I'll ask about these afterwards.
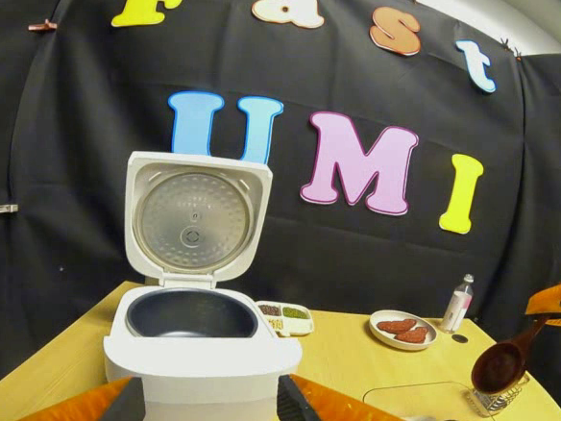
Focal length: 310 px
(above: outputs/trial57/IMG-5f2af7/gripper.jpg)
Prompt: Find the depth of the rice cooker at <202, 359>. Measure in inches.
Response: Approximately 10.8 in

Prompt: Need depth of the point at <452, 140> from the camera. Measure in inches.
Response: Approximately 36.0 in

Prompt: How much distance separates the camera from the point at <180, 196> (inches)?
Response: Approximately 19.2 in

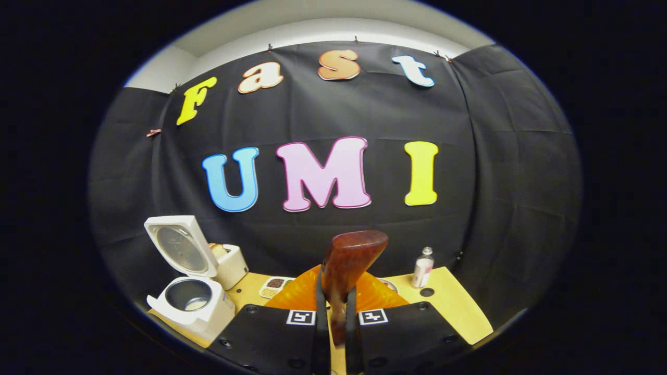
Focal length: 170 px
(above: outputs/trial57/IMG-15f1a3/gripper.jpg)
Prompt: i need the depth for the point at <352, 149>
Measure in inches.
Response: Approximately 24.9 in

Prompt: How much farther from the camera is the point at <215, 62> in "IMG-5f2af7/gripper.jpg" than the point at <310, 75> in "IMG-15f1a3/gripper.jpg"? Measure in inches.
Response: 9.5 in

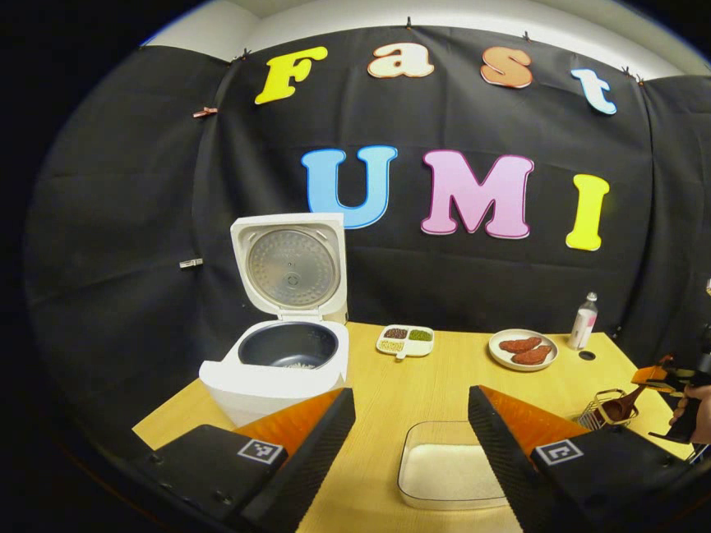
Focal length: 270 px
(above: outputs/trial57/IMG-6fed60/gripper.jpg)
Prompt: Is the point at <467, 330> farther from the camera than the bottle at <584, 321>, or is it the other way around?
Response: The point at <467, 330>

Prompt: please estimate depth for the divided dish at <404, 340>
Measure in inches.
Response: Approximately 28.4 in

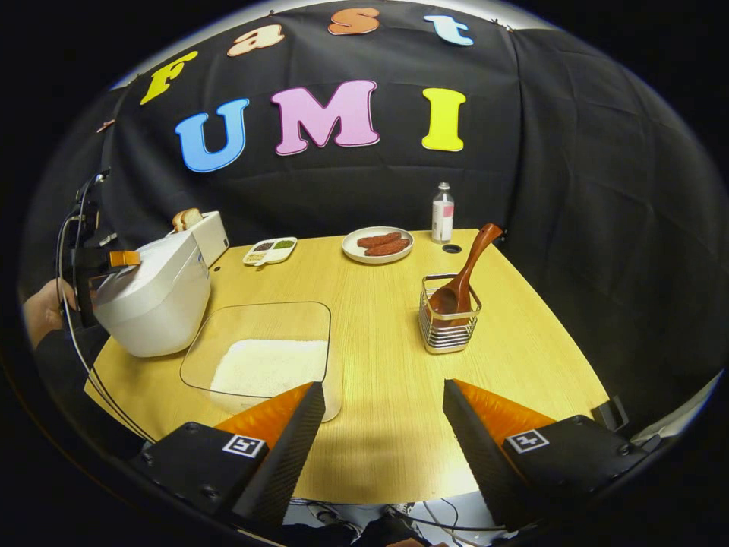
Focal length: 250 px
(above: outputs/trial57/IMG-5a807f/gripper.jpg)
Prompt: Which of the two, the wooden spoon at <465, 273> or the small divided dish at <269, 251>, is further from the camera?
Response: The small divided dish

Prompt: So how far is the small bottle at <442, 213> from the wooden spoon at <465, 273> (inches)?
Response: Approximately 14.5 in

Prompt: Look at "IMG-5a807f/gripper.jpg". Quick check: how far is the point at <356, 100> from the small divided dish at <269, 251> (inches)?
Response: Approximately 25.1 in

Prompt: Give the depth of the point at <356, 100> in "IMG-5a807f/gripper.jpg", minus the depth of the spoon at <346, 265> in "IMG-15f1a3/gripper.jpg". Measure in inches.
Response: 21.1 in

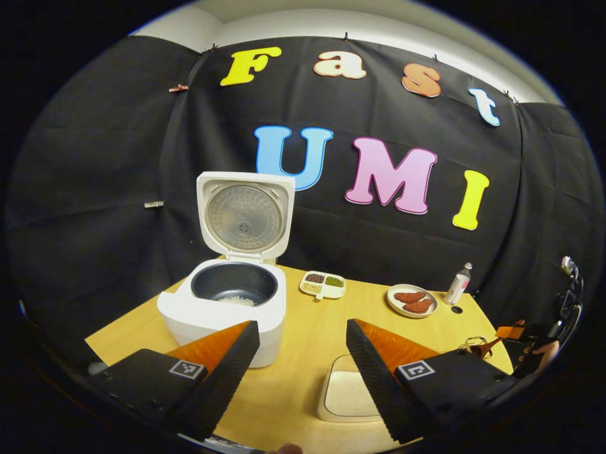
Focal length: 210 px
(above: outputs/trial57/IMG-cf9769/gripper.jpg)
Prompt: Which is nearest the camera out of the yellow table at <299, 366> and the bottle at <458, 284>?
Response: The yellow table

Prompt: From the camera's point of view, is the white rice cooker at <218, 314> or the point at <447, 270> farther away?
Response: The point at <447, 270>

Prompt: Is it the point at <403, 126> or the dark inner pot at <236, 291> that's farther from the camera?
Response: The point at <403, 126>

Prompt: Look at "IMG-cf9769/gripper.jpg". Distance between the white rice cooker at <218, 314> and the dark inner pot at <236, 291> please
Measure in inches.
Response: Approximately 10.2 in

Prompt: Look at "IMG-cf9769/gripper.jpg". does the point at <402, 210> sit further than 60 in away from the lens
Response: No

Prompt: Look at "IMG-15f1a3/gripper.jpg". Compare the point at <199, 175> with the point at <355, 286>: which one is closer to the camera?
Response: The point at <355, 286>

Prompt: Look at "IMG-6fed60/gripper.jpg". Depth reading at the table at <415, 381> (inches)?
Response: Approximately 21.4 in

